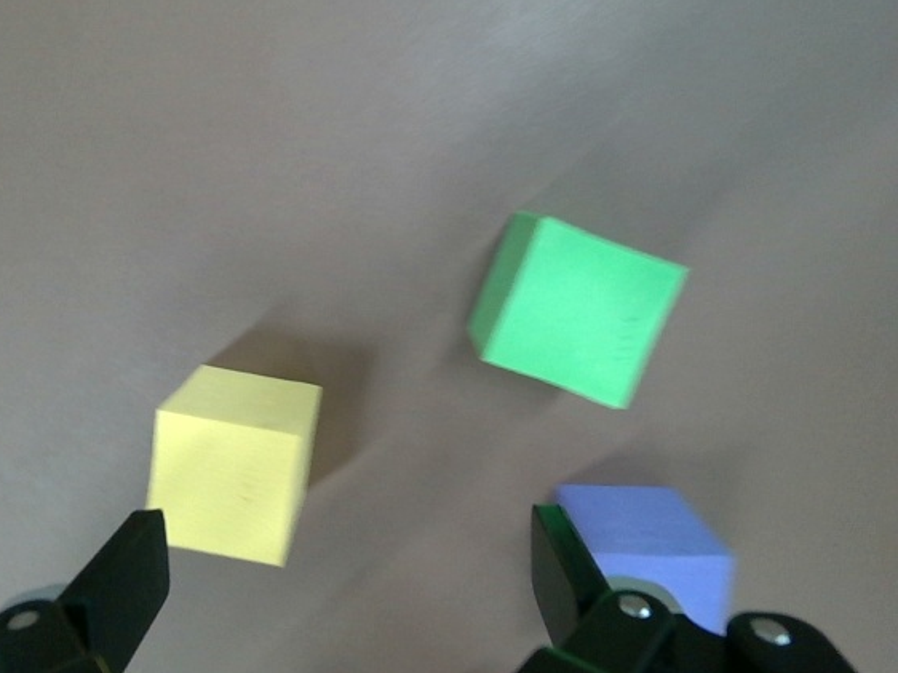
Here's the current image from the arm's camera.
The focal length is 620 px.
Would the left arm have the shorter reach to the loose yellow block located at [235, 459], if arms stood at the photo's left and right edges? Yes
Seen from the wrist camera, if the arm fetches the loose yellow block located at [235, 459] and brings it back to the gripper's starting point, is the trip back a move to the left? No
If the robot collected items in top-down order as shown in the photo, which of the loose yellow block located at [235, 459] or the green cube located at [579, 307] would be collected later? The loose yellow block
